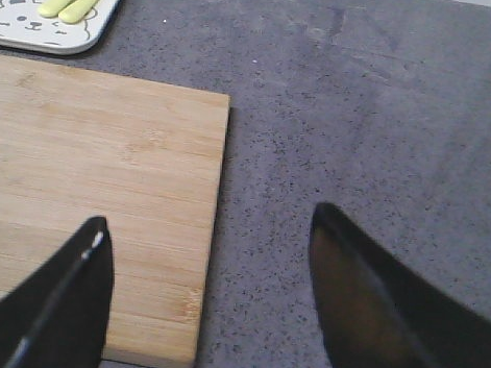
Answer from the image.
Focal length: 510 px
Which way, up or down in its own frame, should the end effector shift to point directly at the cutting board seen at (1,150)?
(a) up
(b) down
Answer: (b)
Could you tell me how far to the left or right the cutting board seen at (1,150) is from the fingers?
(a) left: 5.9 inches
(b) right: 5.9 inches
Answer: (a)
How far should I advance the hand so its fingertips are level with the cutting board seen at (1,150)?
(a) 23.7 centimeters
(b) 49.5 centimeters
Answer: (a)
